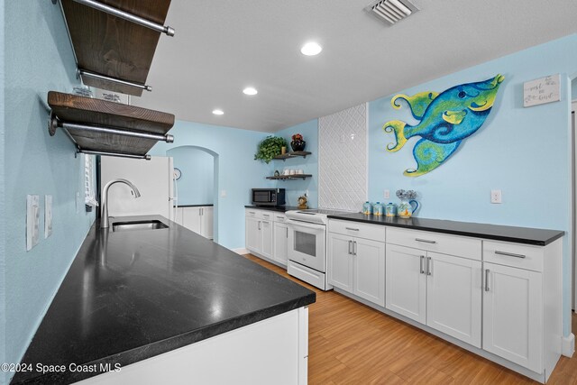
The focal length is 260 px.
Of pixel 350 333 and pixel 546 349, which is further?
pixel 350 333

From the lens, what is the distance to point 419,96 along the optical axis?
9.40ft

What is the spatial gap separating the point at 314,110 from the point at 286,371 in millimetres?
3493

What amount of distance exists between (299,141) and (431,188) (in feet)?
7.48

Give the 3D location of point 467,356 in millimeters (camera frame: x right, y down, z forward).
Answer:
(1362, 1249, 2016)

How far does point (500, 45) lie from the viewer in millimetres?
2086

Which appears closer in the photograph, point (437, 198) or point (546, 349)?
point (546, 349)

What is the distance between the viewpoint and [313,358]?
198 centimetres

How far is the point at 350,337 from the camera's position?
226 cm

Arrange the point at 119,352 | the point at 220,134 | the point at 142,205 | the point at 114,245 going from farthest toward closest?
the point at 220,134, the point at 142,205, the point at 114,245, the point at 119,352

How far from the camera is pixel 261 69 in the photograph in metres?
2.51

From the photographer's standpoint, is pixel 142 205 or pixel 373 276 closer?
pixel 373 276

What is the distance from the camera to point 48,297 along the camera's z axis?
74 cm

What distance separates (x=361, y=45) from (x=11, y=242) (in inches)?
89.9

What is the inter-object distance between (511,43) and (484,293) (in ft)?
6.31

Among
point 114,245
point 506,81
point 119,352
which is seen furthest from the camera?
point 506,81

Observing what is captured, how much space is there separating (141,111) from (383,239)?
237 cm

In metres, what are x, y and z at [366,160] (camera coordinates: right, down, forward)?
(1.02, -0.41, 3.45)

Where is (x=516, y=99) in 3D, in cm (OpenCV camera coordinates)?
(190, -78, 221)

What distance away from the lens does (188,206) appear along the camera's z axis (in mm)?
5574

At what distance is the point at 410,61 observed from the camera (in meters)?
2.34

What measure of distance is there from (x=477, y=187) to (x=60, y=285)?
2.97 meters

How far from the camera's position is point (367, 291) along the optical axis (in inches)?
109
